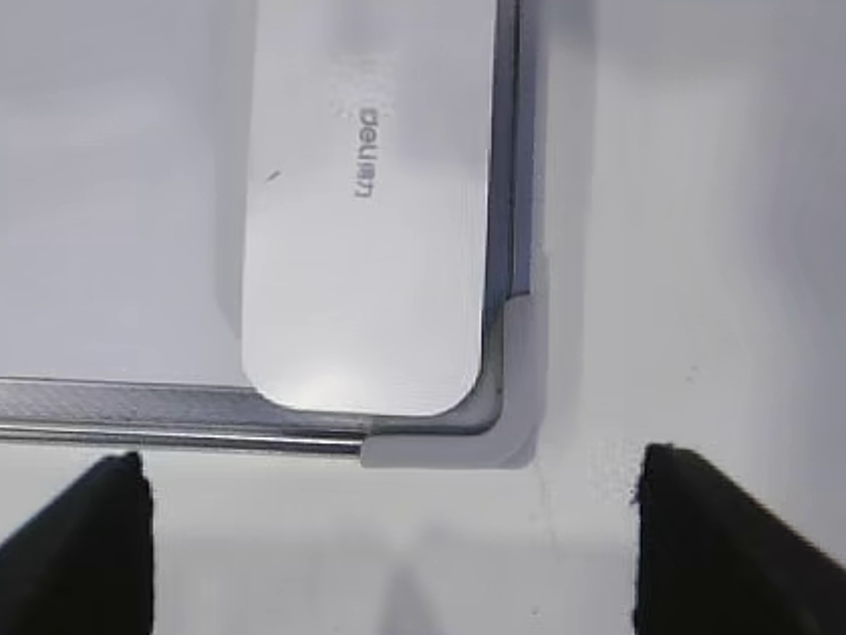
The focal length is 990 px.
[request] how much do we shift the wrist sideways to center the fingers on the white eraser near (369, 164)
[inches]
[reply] Just about 0.1 in left.
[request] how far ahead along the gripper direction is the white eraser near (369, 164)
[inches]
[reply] 5.5 in in the pointing direction.
